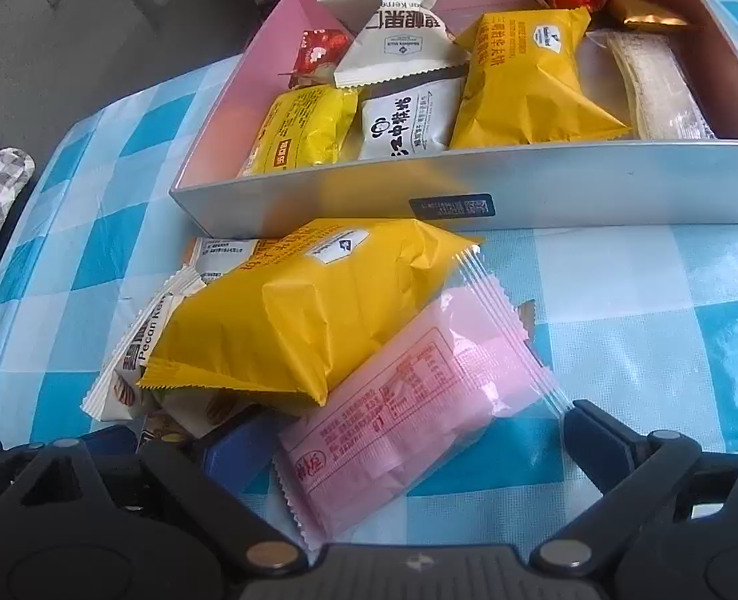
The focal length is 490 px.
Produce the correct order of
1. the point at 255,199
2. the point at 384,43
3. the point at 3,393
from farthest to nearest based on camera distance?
the point at 3,393 → the point at 384,43 → the point at 255,199

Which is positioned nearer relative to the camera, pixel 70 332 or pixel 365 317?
pixel 365 317

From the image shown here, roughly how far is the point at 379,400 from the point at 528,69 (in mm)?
134

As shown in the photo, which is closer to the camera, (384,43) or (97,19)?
(384,43)

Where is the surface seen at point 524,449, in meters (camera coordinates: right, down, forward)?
(0.050, 0.049, 0.151)

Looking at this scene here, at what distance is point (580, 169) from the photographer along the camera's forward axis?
0.156 m

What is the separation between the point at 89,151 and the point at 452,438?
38.5 centimetres

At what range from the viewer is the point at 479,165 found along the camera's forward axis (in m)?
0.164

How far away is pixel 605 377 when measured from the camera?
0.499 ft

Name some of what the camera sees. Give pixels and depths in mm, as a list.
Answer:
- yellow pack (309, 308): 139 mm
- pink pack (416, 408): 134 mm
- box (556, 187): 166 mm

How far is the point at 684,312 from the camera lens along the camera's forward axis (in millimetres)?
152

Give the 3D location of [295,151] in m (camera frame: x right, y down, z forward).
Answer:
(-0.035, -0.069, 0.224)

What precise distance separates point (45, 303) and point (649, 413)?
34.3cm

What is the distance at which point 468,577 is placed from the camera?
52 mm

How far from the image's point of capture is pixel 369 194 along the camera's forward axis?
0.189 metres

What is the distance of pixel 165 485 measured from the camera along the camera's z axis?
74 mm

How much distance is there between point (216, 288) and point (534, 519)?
121 millimetres

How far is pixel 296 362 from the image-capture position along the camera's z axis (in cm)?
11.7
